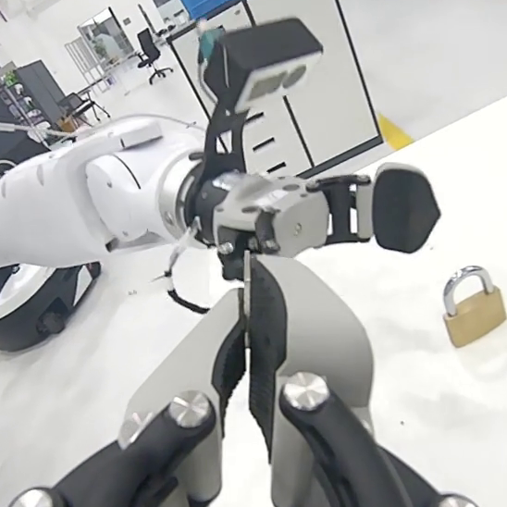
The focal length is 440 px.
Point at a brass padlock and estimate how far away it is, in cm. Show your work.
Pixel: (478, 315)
Edge pixels: (444, 317), (498, 289)
Span in pixels = sqrt((498 - 444)**2 + (317 - 289)**2) = 61 px
Actual span ~ 4.2 cm
Distance = focal length * actual span / span in pixels = 440 * 4.2 / 61 = 30.3 cm
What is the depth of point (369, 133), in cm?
221.0
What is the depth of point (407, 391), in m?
0.33
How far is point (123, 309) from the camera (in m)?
2.27
